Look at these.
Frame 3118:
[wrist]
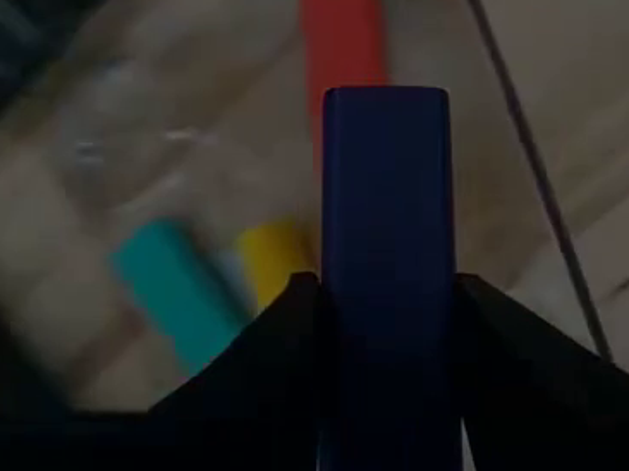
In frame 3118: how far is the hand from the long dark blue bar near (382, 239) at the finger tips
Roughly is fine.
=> 0.02 m.
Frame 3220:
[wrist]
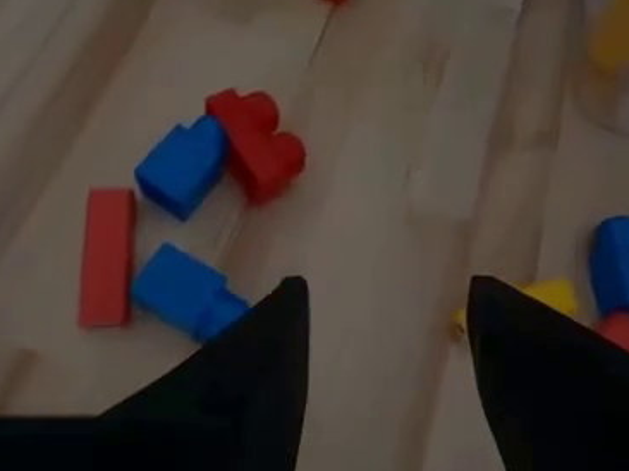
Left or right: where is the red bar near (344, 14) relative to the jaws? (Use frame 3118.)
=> Left.
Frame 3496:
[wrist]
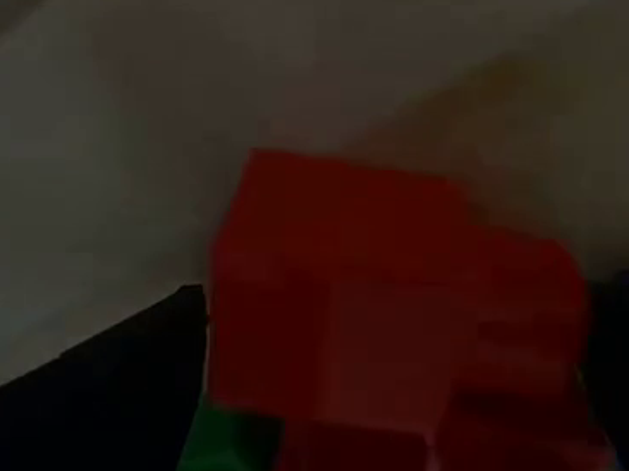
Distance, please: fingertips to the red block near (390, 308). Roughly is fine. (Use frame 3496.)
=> 0.03 m.
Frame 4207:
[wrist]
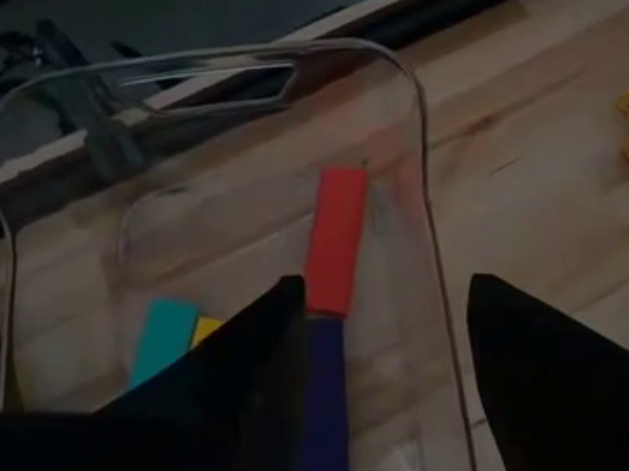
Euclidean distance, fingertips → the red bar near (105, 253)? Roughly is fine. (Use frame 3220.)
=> 0.23 m.
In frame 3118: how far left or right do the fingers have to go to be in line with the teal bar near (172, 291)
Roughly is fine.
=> Left by 0.07 m.
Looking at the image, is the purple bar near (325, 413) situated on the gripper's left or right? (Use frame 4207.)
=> Left.
